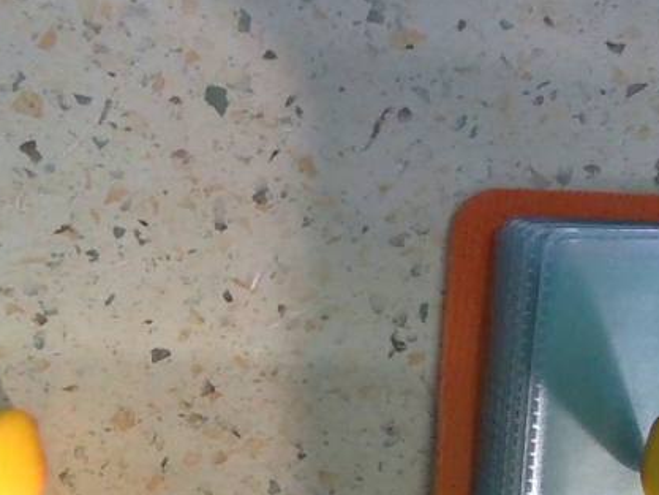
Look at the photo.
**Question:** Depth reading at the spot at <643, 81>? Give it in inches.
**Answer:** 3.9

**Question:** What's the spatial distance between the spot at <489, 313> and the spot at <226, 200>? Give it in inches.
**Answer:** 1.8

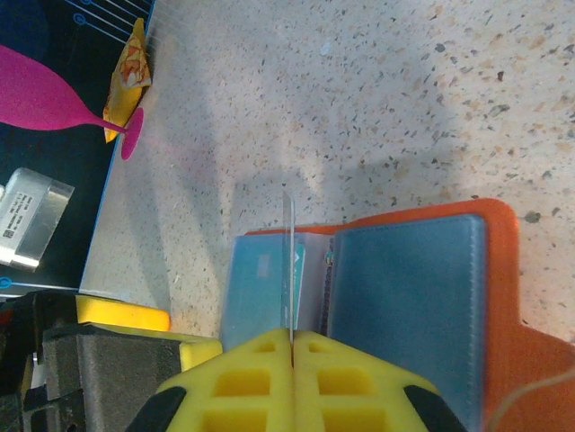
**Question:** Depth reading at the spot at <354, 386>? Give it in inches.
**Answer:** 2.9

**Question:** What's the spatial distance between the spot at <354, 386> and the spot at <180, 232>? Give it in inches.
**Answer:** 9.1

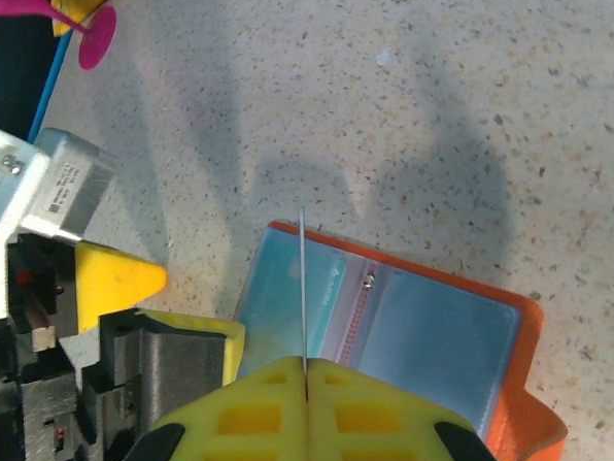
**Question:** Depth reading at the spot at <14, 254>? Give it in inches.
**Answer:** 7.8

**Question:** What's the spatial distance between the spot at <552, 300> and the spot at <588, 252>? Give it in inches.
**Answer:** 0.8

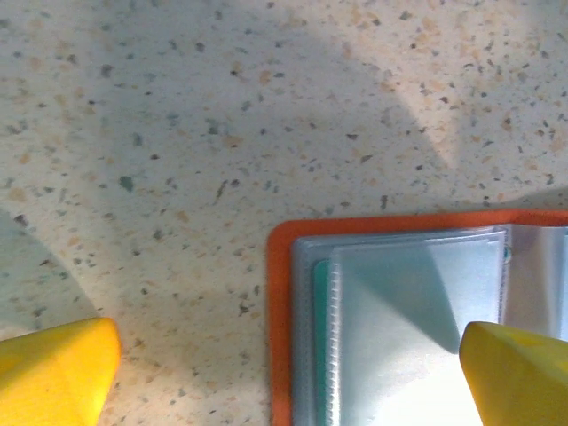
**Question:** Depth reading at the spot at <537, 258>? Give it in inches.
**Answer:** 4.2

**Question:** What's the spatial distance between the spot at <210, 197> and the spot at <204, 299>? Give it in inches.
**Answer:** 1.2

